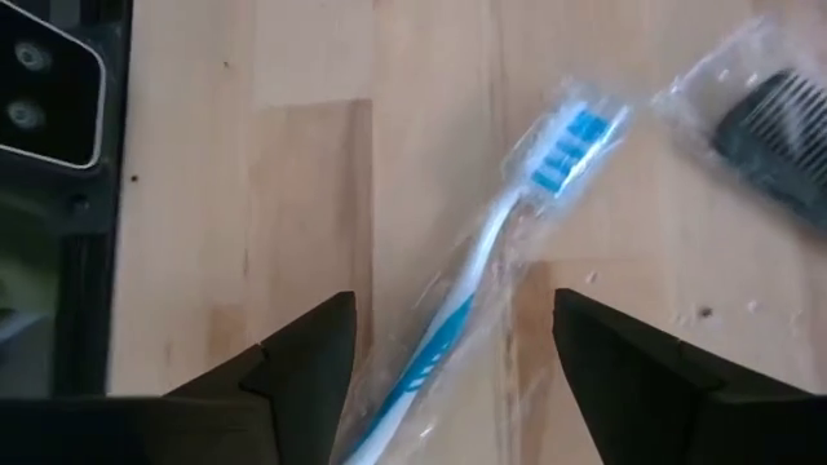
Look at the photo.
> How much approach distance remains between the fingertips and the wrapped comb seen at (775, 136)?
2.6 centimetres
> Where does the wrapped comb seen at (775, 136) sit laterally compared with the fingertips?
9.2 centimetres right
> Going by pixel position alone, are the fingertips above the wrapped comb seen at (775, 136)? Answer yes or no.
no
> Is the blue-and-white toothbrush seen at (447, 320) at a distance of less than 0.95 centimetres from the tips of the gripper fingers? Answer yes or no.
no
